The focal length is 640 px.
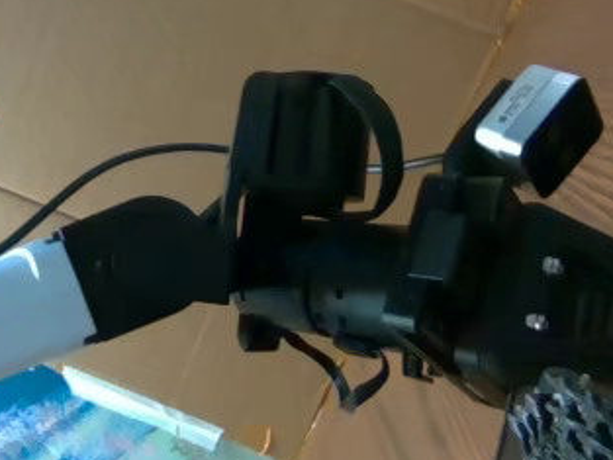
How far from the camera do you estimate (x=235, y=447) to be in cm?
88.8

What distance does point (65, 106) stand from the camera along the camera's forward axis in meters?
0.750

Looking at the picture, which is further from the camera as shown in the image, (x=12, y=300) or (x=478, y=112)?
(x=478, y=112)

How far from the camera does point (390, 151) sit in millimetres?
302

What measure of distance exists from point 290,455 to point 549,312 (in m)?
0.699

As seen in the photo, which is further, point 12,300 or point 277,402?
point 277,402

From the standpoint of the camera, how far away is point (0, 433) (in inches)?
34.94

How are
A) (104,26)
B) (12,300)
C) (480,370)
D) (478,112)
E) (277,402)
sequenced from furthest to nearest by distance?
(277,402) → (104,26) → (478,112) → (12,300) → (480,370)

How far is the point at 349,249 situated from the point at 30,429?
2.575ft

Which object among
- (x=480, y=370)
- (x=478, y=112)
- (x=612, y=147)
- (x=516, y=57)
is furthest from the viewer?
(x=516, y=57)

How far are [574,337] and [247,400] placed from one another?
0.670 meters

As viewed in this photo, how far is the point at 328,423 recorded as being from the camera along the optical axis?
0.796 m

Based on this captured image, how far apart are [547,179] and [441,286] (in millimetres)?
84

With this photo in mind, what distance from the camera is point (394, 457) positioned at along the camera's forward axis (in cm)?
57.1

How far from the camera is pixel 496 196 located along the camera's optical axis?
246 mm

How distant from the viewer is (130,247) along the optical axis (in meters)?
0.279

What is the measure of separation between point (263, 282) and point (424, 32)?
0.512m

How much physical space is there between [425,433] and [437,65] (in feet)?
1.327

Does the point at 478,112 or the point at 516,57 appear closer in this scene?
the point at 478,112

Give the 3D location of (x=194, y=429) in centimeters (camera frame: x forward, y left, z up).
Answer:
(86.9, 15.5, -27.5)

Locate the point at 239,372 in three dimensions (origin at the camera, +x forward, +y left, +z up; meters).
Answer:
(0.847, 0.091, -0.189)

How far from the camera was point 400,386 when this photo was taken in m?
0.623

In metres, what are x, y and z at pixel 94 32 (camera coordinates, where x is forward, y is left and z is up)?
(0.727, 0.253, 0.239)
